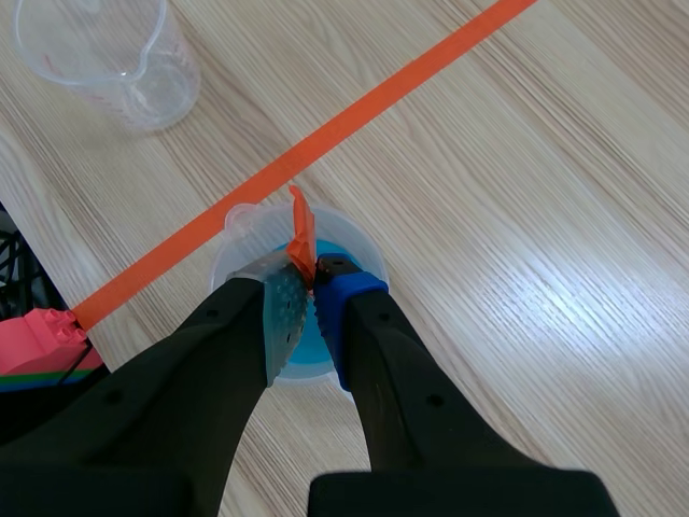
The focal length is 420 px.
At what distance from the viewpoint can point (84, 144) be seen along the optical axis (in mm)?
327

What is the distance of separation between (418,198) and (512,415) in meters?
0.167

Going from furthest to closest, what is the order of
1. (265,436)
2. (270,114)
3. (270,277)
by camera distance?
(270,114), (265,436), (270,277)

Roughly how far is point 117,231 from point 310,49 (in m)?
0.208

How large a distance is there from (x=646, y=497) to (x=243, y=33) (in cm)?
45.2

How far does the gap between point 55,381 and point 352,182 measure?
0.261m

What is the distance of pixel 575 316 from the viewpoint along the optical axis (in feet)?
0.983

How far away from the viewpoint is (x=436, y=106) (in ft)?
1.084

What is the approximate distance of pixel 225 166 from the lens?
0.322 meters

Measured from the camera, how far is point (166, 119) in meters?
0.309

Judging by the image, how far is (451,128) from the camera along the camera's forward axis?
32.7cm

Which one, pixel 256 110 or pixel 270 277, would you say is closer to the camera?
pixel 270 277

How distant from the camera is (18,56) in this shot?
34.3cm

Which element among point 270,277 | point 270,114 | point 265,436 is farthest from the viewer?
point 270,114

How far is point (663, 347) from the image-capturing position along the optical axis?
295mm

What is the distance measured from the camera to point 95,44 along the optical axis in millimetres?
343

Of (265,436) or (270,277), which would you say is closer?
(270,277)

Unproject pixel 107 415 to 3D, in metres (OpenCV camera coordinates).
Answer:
(-0.035, 0.023, 0.060)

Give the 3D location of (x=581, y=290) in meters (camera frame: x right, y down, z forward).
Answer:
(0.167, 0.025, 0.303)

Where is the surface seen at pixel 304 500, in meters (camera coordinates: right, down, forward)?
(-0.031, 0.162, 0.277)

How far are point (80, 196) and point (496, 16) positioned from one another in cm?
36.3
